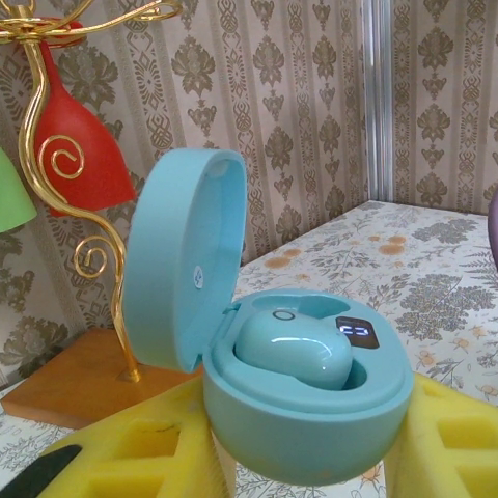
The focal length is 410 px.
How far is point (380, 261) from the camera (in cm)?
60.5
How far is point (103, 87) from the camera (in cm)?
45.3
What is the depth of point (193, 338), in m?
0.073
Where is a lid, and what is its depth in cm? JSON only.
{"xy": [189, 218], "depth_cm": 5.7}
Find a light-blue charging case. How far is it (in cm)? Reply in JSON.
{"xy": [297, 433], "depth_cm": 5.9}
